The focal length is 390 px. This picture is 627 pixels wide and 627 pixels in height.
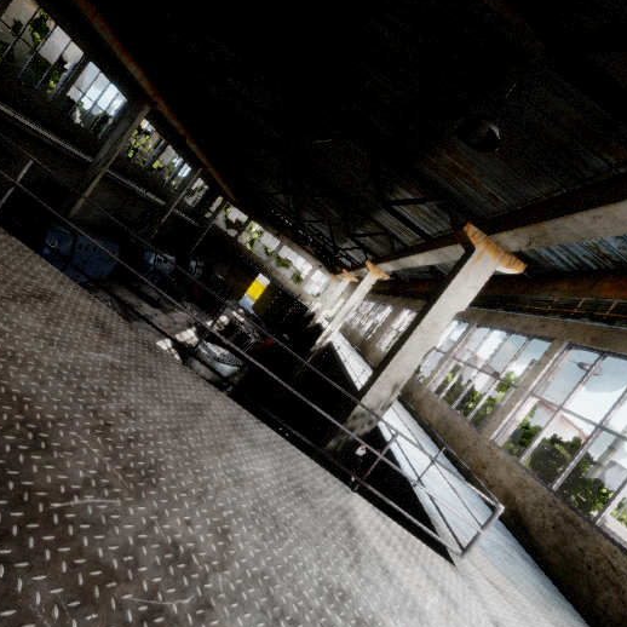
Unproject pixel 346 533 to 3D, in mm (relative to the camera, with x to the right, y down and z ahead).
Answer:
(221, 1501, 2761)

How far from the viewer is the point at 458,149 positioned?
8.34 metres

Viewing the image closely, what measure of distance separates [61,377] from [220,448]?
1.06 m

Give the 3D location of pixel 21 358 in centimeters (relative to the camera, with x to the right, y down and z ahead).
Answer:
(-152, 23, 194)

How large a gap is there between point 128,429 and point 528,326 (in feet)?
32.9

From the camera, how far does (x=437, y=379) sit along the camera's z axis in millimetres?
12496

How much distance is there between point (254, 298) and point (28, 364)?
5149cm

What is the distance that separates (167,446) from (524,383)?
331 inches

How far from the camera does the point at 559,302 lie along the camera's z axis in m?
9.24

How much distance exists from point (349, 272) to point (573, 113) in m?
19.9

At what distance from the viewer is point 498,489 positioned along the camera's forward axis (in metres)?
7.43

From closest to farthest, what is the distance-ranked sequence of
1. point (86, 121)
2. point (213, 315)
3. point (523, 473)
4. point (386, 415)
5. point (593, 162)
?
point (593, 162), point (523, 473), point (386, 415), point (213, 315), point (86, 121)

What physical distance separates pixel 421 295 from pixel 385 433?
13059mm

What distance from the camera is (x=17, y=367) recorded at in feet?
6.13

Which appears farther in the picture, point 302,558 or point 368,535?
point 368,535

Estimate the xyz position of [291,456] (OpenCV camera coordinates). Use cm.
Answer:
(-19, 117, 324)

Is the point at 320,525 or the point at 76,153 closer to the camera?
the point at 320,525

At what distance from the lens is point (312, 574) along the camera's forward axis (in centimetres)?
211

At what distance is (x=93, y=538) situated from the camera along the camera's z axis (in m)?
1.40

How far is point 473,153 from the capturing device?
319 inches

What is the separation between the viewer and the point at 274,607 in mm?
1723

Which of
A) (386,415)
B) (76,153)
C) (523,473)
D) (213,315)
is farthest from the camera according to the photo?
(213,315)
